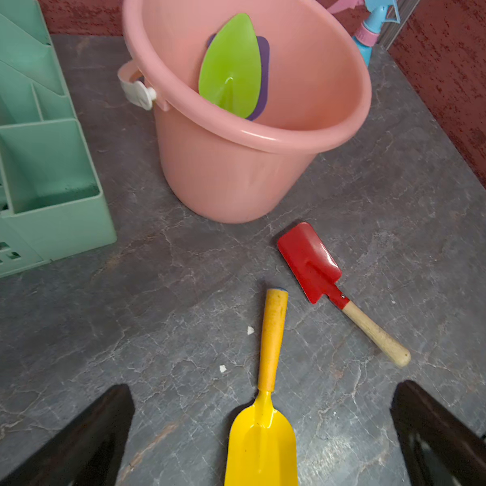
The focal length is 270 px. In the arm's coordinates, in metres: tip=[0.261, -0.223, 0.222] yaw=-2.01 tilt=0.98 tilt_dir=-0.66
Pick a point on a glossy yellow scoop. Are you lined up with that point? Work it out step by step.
Glossy yellow scoop: at (261, 442)
Where the gripper would land, going straight down: (197, 393)
Gap right in the image ~ 0.066 m
Gap up in the image ~ -0.041 m
Image right, in the arm's axes = (cos(yaw), sin(yaw)) = (cos(-2.01), sin(-2.01)) = (-0.425, -0.905)
Image up, in the arm's axes = (-sin(yaw), cos(yaw)) = (0.905, -0.425)
Move = gap right * image right + gap up * image up = 0.066 * (-0.425, -0.905) + (-0.041) * (0.905, -0.425) = (-0.065, -0.042) m
Target = tip + move = (0.261, -0.223) + (-0.065, -0.042) = (0.196, -0.265) m
Length of the move = sqrt((-0.065)**2 + (-0.042)**2) = 0.077 m
Lined up (within 0.02 m)? 0.077 >= 0.02, so no
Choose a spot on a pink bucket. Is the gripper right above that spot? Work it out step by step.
Pink bucket: at (234, 163)
Where the gripper would land, going straight down: (197, 393)
Gap right in the image ~ 0.000 m
Gap up in the image ~ 0.165 m
Image right, in the arm's axes = (cos(yaw), sin(yaw)) = (cos(-2.01), sin(-2.01)) = (-0.425, -0.905)
Image up, in the arm's axes = (-sin(yaw), cos(yaw)) = (0.905, -0.425)
Move = gap right * image right + gap up * image up = 0.000 * (-0.425, -0.905) + 0.165 * (0.905, -0.425) = (0.149, -0.070) m
Target = tip + move = (0.261, -0.223) + (0.149, -0.070) = (0.410, -0.293) m
Length of the move = sqrt(0.149**2 + (-0.070)**2) = 0.165 m
Lined up (within 0.02 m)? 0.165 >= 0.02, so no
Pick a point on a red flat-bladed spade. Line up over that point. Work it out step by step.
Red flat-bladed spade: at (304, 252)
Where the gripper would land, going straight down: (197, 393)
Gap right in the image ~ 0.126 m
Gap up in the image ~ 0.159 m
Image right, in the arm's axes = (cos(yaw), sin(yaw)) = (cos(-2.01), sin(-2.01)) = (-0.425, -0.905)
Image up, in the arm's axes = (-sin(yaw), cos(yaw)) = (0.905, -0.425)
Move = gap right * image right + gap up * image up = 0.126 * (-0.425, -0.905) + 0.159 * (0.905, -0.425) = (0.090, -0.182) m
Target = tip + move = (0.261, -0.223) + (0.090, -0.182) = (0.351, -0.405) m
Length of the move = sqrt(0.090**2 + (-0.182)**2) = 0.203 m
Lined up before the move (within 0.02 m)? 0.203 >= 0.02, so no
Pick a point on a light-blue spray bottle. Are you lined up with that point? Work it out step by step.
Light-blue spray bottle: at (367, 34)
Where the gripper would land, going straight down: (197, 393)
Gap right in the image ~ 0.168 m
Gap up in the image ~ 0.400 m
Image right, in the arm's axes = (cos(yaw), sin(yaw)) = (cos(-2.01), sin(-2.01)) = (-0.425, -0.905)
Image up, in the arm's axes = (-sin(yaw), cos(yaw)) = (0.905, -0.425)
Move = gap right * image right + gap up * image up = 0.168 * (-0.425, -0.905) + 0.400 * (0.905, -0.425) = (0.291, -0.322) m
Target = tip + move = (0.261, -0.223) + (0.291, -0.322) = (0.552, -0.545) m
Length of the move = sqrt(0.291**2 + (-0.322)**2) = 0.434 m
Lined up (within 0.02 m)? 0.434 >= 0.02, so no
